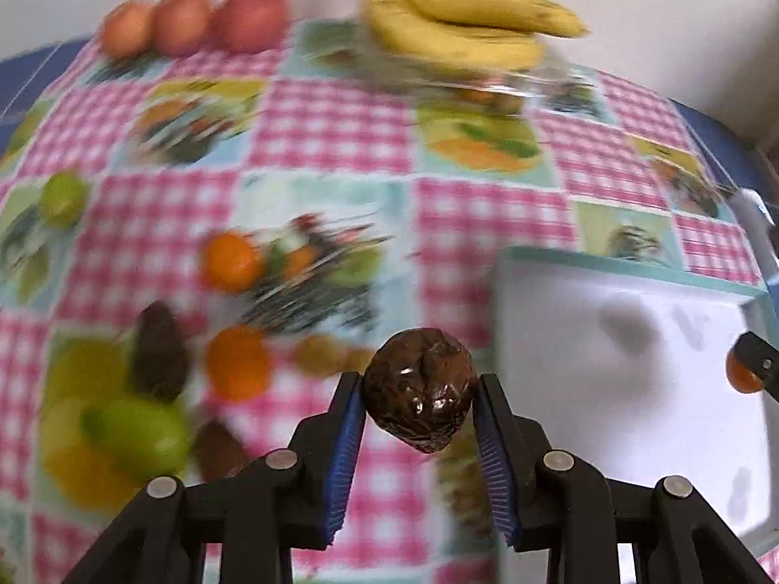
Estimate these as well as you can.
1. Suppose a person claims the green fruit at (145,436) is farther from the lens than the wrinkled dark brown fruit at (420,382). Is that person right or wrong?
right
2. If a strip of tape covers one side edge of the picture far enough to hide the green fruit at (145,436) but not the wrinkled dark brown fruit at (420,382), which edge is it on: left or right?
left
3. To slide the green fruit at (145,436) horizontally in the image until it touches the wrinkled dark brown fruit at (420,382), which way does the green fruit at (145,436) move, left or right?
right
